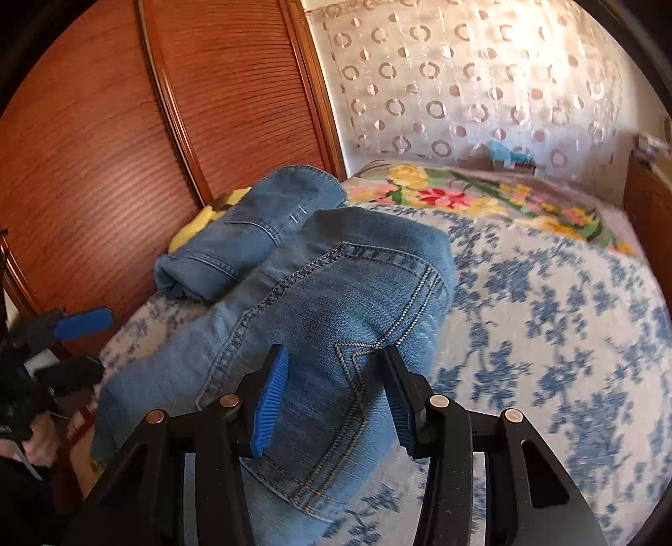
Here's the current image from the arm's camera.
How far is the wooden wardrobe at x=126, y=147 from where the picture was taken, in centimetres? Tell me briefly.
Looking through the camera, the wooden wardrobe at x=126, y=147 is about 53 centimetres away.
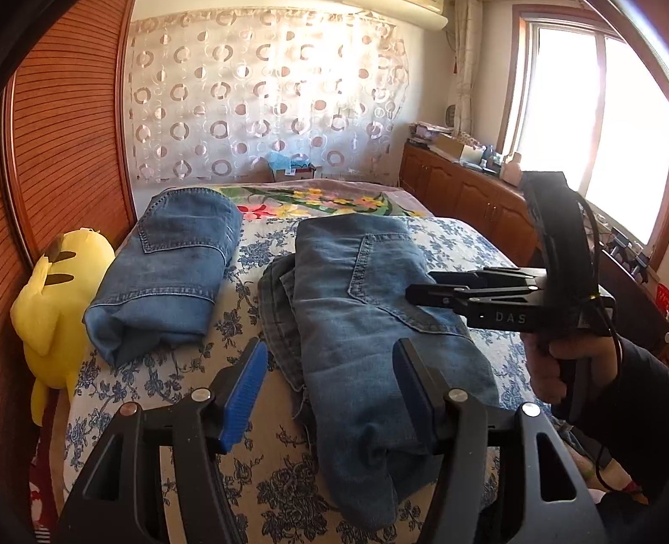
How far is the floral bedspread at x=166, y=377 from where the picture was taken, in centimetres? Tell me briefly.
Looking through the camera, the floral bedspread at x=166, y=377 is about 19 centimetres away.
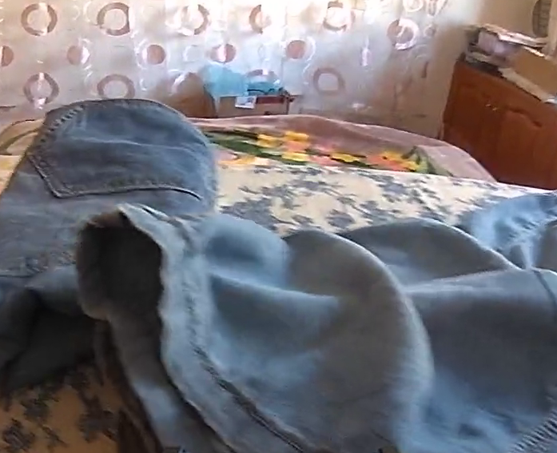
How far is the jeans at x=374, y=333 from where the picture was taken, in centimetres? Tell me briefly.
Looking through the camera, the jeans at x=374, y=333 is about 19 centimetres away.
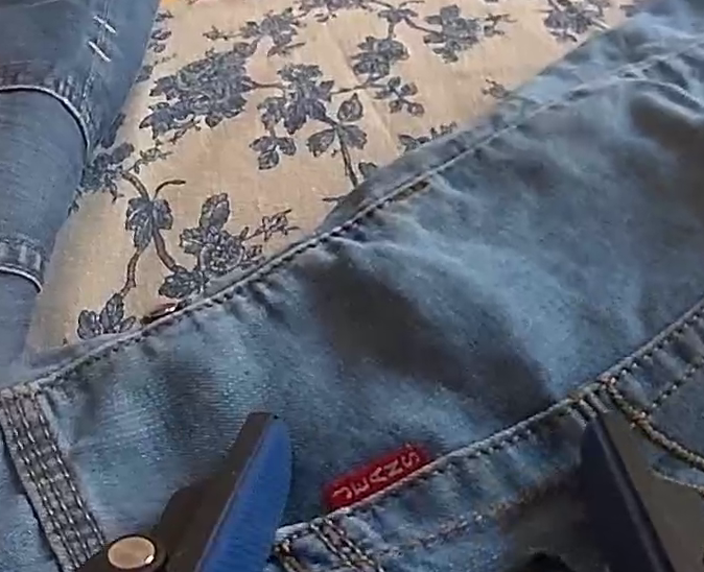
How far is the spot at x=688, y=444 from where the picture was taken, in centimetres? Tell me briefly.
Looking through the camera, the spot at x=688, y=444 is about 11 centimetres away.
